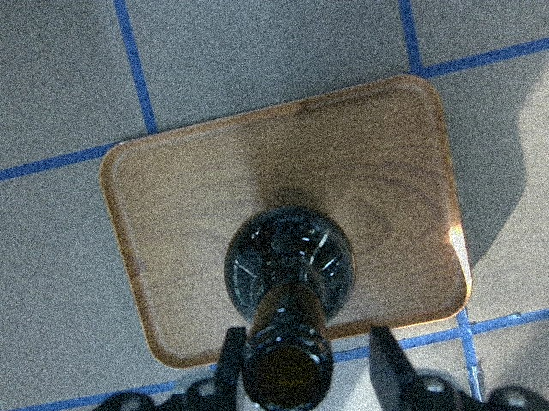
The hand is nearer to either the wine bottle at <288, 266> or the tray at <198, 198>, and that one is the wine bottle.
